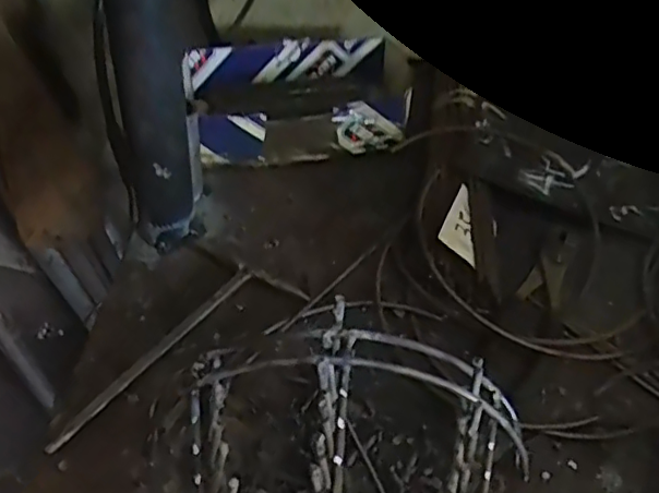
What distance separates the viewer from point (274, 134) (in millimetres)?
643

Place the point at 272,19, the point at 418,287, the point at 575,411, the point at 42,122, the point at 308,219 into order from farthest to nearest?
1. the point at 42,122
2. the point at 272,19
3. the point at 308,219
4. the point at 418,287
5. the point at 575,411

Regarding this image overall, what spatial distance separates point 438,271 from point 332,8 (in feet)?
1.193

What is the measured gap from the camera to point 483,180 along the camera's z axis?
61.6 centimetres

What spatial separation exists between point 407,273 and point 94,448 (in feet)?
0.923

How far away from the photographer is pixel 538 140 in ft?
2.185

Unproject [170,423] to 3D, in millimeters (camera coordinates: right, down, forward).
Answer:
(-112, 125, 457)

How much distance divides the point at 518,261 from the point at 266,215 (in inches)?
9.31

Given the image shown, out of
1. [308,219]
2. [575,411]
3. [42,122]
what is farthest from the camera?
[42,122]

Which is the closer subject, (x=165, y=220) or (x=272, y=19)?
(x=165, y=220)

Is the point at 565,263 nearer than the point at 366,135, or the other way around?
the point at 565,263

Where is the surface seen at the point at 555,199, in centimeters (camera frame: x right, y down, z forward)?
(21.4, -4.5, 61.5)

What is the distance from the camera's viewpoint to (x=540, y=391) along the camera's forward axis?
1.644 ft

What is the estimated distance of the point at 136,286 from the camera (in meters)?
0.547

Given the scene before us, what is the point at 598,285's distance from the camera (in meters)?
0.569

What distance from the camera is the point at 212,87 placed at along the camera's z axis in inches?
28.22

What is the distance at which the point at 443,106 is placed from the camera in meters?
0.698

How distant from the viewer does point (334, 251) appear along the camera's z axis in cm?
59.4

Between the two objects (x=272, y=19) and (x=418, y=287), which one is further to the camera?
(x=272, y=19)

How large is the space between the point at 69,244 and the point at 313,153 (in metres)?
0.694

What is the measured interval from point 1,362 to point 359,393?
95.0 cm

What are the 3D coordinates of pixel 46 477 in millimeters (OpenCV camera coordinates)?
(-187, 153, 430)

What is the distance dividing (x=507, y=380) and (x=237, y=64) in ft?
1.452
